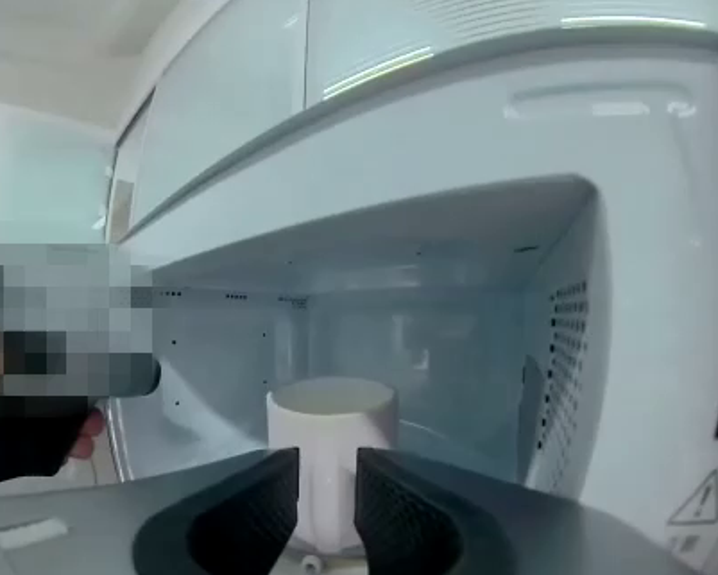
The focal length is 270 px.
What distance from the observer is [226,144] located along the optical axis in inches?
27.95

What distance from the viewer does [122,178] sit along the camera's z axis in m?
1.867

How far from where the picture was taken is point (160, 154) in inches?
42.30

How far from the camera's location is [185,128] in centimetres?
92.5

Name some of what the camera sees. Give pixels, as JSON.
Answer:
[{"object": "triangular warning label", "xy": [697, 498]}, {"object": "microwave", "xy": [659, 314]}, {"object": "white cup", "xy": [332, 414]}, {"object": "perforated vent", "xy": [563, 351]}]

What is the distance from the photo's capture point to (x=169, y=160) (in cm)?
99.2
